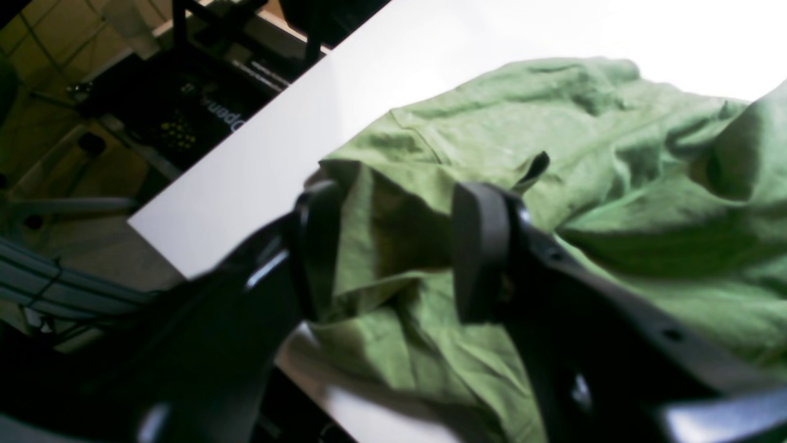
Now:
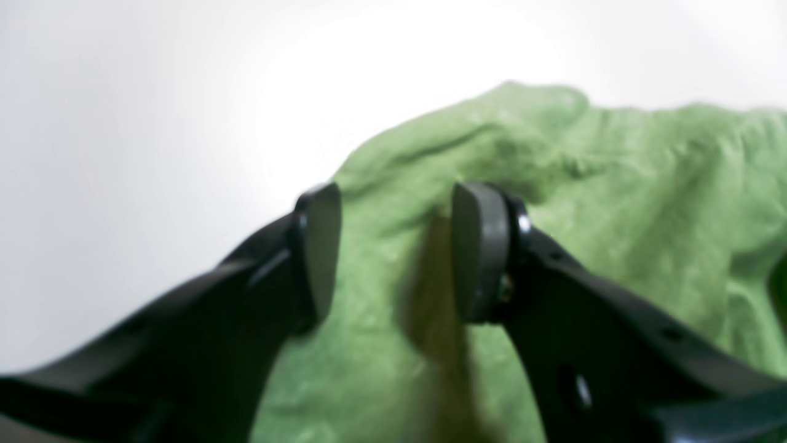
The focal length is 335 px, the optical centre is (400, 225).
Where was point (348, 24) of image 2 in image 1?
[658, 72]
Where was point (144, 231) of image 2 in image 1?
[581, 142]
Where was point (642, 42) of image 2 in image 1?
out of view
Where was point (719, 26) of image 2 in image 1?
out of view
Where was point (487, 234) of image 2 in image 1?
moved
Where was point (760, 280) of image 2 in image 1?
out of view
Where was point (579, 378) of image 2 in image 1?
on the gripper
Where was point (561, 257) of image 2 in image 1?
on the gripper
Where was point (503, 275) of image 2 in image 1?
on the gripper
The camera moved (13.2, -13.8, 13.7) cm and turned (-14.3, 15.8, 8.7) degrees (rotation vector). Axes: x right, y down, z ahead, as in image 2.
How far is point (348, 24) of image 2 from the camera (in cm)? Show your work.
In image 1: (658, 72)
Lens distortion: small
Corrected for the turn = (658, 72) rotated by (14.3, -15.8, -8.7) degrees = (531, -42)
Shift in x = 531 - 348 = 183 px
Pixels from centre = 531 - 400 = 131 px
Depth = (focal length · move right - pixels from centre · move ahead) / shift = (335 · 13.2 - 131 · 13.7) / 183 = (4422 - 1794.7) / 183 = 2627.3 / 183 = 14.4 cm
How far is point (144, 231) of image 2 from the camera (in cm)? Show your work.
In image 1: (581, 142)
Lens distortion: small
Corrected for the turn = (581, 142) rotated by (14.3, -15.8, -8.7) degrees = (466, 38)
Shift in x = 466 - 144 = 322 px
Pixels from centre = 466 - 400 = 66 px
Depth = (focal length · move right - pixels from centre · move ahead) / shift = (335 · 13.2 - 66 · 13.7) / 322 = (4422 - 904.2) / 322 = 3517.8 / 322 = 10.9 cm
